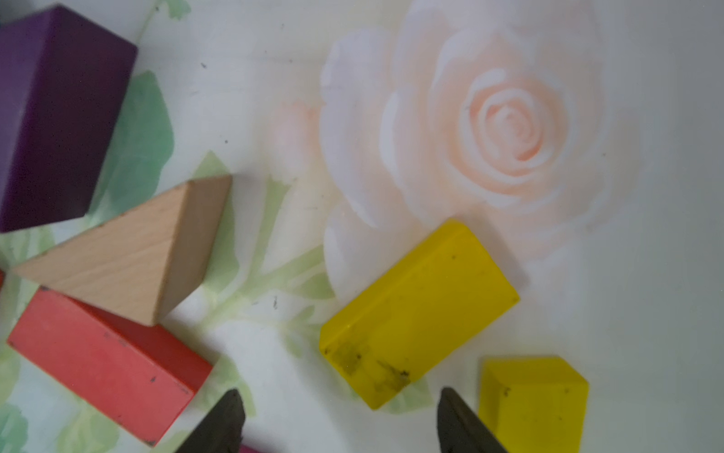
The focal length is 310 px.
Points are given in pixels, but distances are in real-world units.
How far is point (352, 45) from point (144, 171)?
8.2 centimetres

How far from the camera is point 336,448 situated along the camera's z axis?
0.127 m

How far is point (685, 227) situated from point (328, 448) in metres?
0.153

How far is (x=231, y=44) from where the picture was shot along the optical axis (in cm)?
9.7

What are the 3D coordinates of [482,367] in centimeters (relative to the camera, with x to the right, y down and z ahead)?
(4.6, 5.1, 12.3)

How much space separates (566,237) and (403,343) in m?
0.068

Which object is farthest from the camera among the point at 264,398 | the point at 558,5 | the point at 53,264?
the point at 264,398

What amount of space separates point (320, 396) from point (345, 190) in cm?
7.7

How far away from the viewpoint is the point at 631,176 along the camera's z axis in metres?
0.112

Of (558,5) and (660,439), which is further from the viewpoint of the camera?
(660,439)

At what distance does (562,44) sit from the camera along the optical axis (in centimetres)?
10.3

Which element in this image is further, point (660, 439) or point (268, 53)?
point (660, 439)

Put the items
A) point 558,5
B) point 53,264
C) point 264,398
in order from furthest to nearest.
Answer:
point 264,398
point 558,5
point 53,264

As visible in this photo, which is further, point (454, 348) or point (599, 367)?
point (599, 367)

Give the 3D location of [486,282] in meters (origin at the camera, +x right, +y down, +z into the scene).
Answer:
(0.039, 0.016, 0.101)

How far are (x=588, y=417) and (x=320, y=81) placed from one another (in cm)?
15.8

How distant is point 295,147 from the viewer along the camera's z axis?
0.104m

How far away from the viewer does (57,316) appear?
3.72 inches

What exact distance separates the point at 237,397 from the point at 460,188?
95mm

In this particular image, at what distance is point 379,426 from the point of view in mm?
126

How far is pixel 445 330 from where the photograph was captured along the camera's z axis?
103 millimetres

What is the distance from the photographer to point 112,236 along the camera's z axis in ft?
0.255

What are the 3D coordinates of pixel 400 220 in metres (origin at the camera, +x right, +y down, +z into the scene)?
(0.013, -0.002, 0.110)
